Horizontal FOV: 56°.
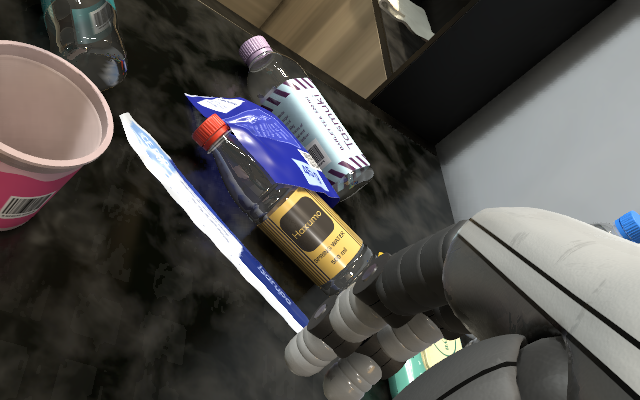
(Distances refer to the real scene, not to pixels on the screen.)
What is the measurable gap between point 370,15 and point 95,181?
704mm

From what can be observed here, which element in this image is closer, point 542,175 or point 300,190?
point 300,190

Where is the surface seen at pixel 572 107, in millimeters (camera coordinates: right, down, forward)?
(336, -123, 808)

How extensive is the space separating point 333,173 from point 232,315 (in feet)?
0.701

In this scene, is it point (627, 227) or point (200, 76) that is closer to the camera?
point (627, 227)

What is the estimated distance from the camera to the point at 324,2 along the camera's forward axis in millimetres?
1261

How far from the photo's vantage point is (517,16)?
32.91 inches

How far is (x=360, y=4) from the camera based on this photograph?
1.116 m

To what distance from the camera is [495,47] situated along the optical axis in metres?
0.872

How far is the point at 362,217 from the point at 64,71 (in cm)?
40.2

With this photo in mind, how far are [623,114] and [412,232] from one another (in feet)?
0.962

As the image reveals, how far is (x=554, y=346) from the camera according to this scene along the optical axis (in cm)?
8.3

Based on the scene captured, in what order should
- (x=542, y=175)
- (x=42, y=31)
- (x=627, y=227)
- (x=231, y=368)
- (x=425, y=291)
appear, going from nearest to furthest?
(x=425, y=291) < (x=231, y=368) < (x=42, y=31) < (x=627, y=227) < (x=542, y=175)

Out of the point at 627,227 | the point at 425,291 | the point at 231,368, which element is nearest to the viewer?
the point at 425,291

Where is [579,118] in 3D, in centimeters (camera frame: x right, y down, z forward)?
(33.8, -10.6, 79.1)

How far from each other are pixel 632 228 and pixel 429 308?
0.535m

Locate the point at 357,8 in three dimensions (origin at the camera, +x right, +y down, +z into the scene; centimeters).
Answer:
(6.9, -35.3, 111.9)

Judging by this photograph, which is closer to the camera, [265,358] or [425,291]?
[425,291]

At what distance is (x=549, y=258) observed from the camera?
0.097 m

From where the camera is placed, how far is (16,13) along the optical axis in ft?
1.766

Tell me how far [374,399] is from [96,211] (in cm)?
30.0

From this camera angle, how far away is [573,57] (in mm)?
844

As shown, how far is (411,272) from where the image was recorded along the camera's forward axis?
153 millimetres
